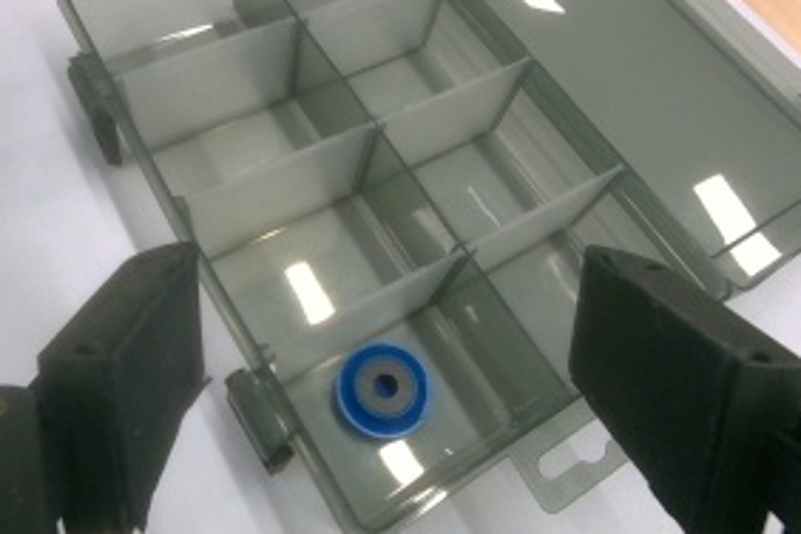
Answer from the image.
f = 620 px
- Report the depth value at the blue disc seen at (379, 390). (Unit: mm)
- 186 millimeters
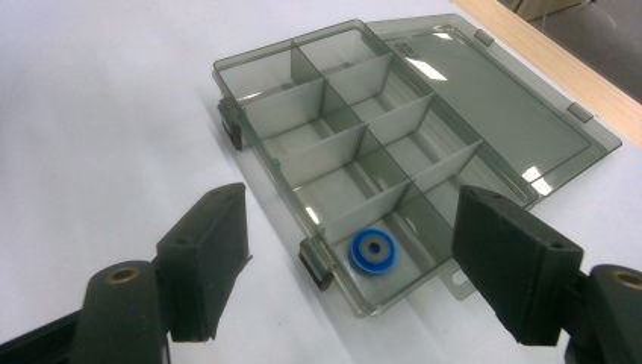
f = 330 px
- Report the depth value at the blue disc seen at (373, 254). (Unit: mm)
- 200 millimeters
